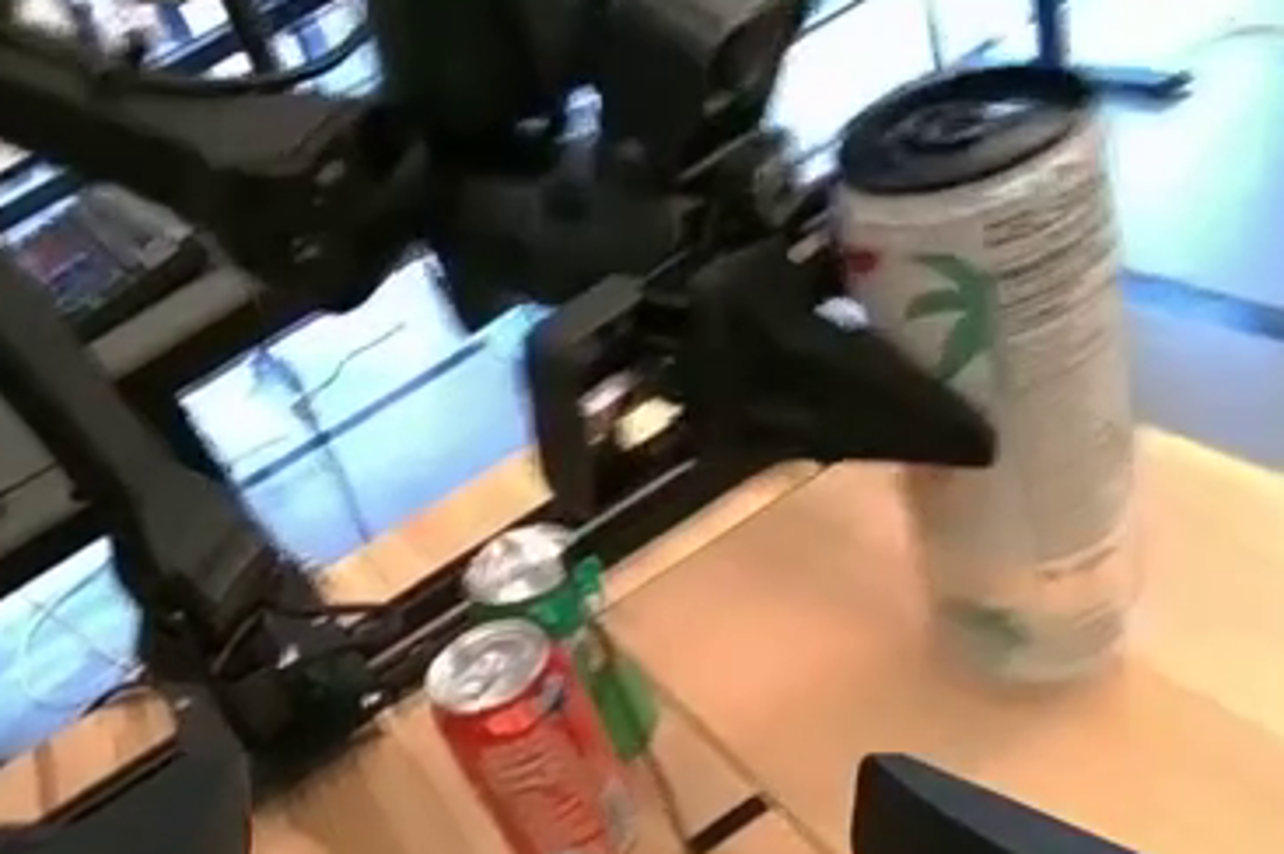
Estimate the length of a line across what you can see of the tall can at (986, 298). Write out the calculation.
Actual size ≈ 16.5 cm
Opposite edges: (953, 73), (1044, 679)
Size in pixels = √((1044 − 953)² + (679 − 73)²) = 613 px
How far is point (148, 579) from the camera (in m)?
0.598
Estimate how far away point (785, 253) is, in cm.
29.1
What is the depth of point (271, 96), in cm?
39.5
